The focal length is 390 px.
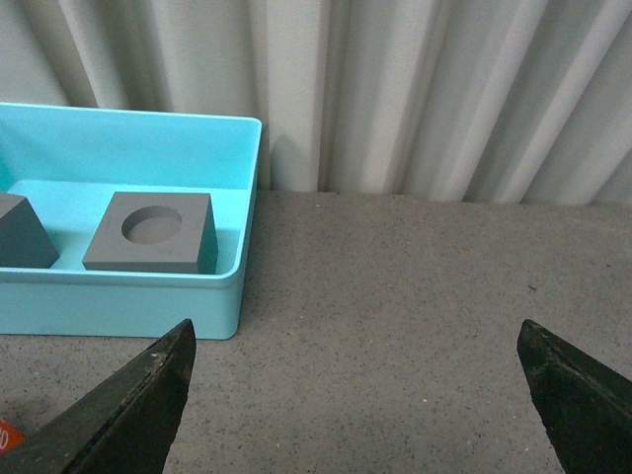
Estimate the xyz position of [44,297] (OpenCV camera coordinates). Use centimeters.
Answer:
(-20.7, 4.3, 29.6)

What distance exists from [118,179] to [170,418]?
1.585ft

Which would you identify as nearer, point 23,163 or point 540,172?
point 23,163

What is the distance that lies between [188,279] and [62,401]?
0.15m

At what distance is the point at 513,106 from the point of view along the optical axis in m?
0.50

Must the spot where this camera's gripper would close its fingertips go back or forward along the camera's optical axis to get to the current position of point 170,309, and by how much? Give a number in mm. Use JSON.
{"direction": "forward", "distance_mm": 212}

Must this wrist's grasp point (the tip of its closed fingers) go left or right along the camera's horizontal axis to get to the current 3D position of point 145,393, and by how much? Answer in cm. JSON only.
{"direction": "left", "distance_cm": 4.0}

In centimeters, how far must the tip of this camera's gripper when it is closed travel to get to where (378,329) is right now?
29.0

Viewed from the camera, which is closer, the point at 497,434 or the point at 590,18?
the point at 497,434

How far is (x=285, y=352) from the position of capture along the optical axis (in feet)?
1.16

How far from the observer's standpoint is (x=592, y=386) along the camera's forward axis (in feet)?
0.25

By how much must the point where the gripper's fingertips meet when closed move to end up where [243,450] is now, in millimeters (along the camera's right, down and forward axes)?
(-63, 134, 192)

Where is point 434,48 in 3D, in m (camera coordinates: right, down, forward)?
(0.132, -0.218, 0.440)

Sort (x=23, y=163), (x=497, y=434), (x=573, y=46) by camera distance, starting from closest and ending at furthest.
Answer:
(x=497, y=434), (x=573, y=46), (x=23, y=163)

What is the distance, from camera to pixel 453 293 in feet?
1.38

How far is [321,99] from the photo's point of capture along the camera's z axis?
44.8 centimetres

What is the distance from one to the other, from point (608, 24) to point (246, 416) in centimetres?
51.9

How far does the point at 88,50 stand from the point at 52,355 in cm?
29.9

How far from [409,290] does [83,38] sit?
418 millimetres

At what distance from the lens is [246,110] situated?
0.48 metres

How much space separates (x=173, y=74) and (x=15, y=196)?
20.1cm

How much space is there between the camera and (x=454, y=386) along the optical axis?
34.3 cm

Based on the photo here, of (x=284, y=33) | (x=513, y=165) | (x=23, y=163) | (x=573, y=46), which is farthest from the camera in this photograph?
(x=513, y=165)

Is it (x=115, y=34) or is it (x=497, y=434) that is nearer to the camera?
(x=497, y=434)

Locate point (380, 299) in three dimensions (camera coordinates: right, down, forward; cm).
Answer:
(6.6, 6.0, 40.5)

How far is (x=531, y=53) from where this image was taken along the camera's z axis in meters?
0.45

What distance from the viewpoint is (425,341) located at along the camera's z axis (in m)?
0.37
